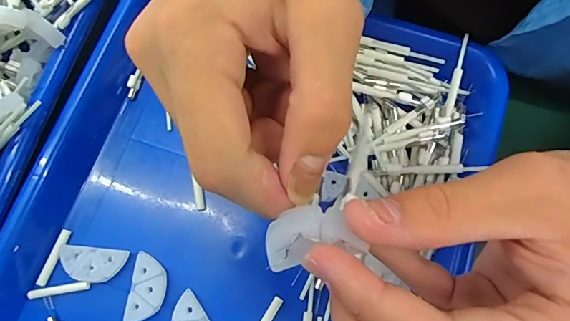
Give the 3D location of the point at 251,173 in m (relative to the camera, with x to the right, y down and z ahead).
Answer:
(-0.010, 0.004, 0.130)

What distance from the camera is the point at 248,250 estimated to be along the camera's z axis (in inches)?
9.89

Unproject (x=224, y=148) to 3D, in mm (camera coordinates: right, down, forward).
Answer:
(-18, -4, 126)

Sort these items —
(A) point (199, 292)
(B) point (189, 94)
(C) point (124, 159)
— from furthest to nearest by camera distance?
(C) point (124, 159)
(A) point (199, 292)
(B) point (189, 94)

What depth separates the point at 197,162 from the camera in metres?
0.127

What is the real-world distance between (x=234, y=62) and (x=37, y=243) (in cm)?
19.6

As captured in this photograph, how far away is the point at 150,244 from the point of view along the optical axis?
0.249 metres

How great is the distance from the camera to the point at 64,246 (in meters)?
0.247

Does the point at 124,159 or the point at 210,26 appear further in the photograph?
the point at 124,159

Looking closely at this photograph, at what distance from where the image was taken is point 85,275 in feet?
0.791

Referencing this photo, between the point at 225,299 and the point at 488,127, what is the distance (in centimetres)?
18.5

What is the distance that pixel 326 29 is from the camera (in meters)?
0.134

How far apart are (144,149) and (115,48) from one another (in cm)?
6.7

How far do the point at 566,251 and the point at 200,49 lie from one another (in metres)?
0.128

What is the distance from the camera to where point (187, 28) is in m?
0.125

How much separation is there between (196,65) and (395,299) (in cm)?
9.1

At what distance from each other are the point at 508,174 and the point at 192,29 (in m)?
0.106

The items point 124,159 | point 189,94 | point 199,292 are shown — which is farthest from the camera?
point 124,159

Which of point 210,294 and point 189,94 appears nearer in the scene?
point 189,94

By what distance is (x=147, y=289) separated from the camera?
23.9cm

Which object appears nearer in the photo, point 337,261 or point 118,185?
point 337,261

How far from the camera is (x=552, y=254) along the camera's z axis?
13.0cm

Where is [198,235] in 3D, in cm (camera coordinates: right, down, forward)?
(-5.2, 4.5, 25.2)
